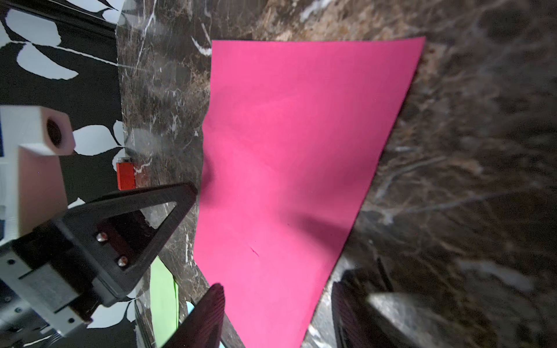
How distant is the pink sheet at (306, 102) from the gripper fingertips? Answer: 4 in
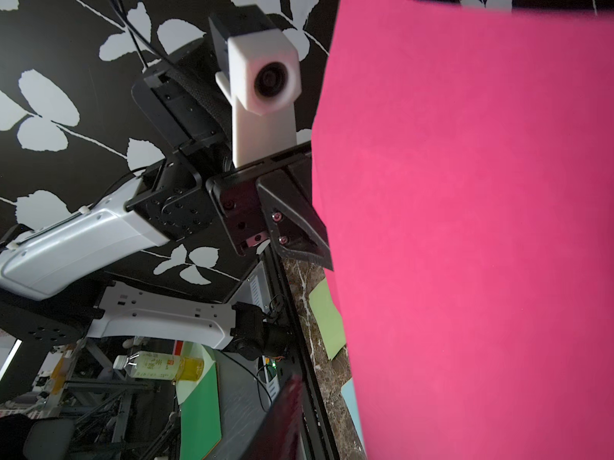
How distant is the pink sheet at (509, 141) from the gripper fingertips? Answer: 4 in
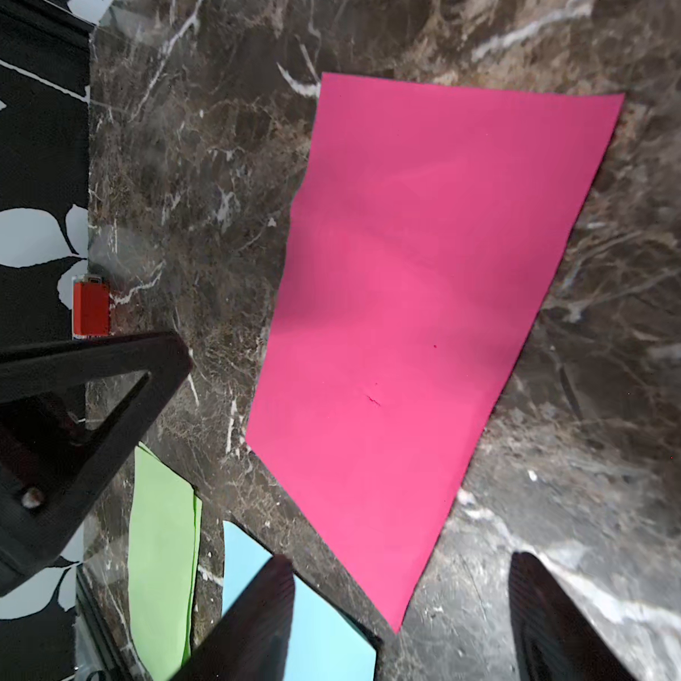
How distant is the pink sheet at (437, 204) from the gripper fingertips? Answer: 5 in
